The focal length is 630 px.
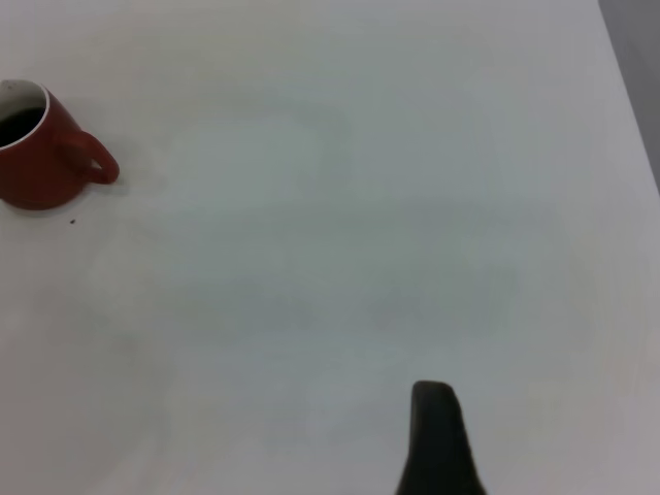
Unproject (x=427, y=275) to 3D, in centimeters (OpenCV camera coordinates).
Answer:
(8.8, 2.0, 53.3)

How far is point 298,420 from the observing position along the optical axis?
0.474 meters

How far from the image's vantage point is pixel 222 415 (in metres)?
0.478

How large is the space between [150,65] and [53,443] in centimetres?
39.1

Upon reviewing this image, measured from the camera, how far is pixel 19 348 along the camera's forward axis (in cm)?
50.9

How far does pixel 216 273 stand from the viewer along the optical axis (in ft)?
1.766

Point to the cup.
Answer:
[39, 170]

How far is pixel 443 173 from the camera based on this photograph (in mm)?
585

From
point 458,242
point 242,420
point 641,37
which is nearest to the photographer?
point 242,420

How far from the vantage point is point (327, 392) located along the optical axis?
484mm

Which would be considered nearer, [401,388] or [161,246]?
[401,388]

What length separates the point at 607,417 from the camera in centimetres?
47.1

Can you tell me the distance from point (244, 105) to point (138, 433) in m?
0.332

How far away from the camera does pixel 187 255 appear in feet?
1.797

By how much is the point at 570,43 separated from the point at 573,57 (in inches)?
0.80

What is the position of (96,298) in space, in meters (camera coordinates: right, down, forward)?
(-0.191, 0.038, 0.529)

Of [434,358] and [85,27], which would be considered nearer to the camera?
[434,358]

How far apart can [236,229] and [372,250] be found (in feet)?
0.403
